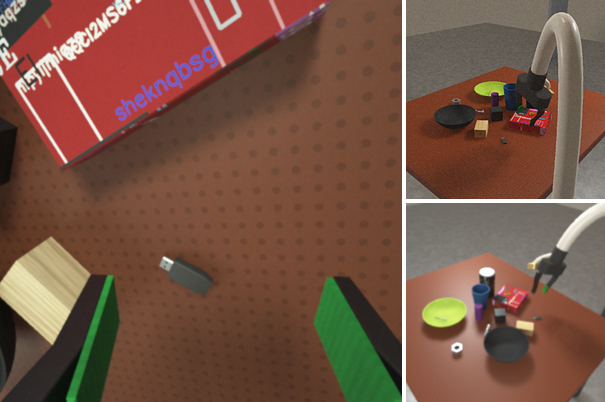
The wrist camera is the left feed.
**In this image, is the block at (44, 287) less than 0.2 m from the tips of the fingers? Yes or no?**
Yes

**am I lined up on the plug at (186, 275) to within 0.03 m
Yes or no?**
No

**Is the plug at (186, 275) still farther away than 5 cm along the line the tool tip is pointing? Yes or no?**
Yes

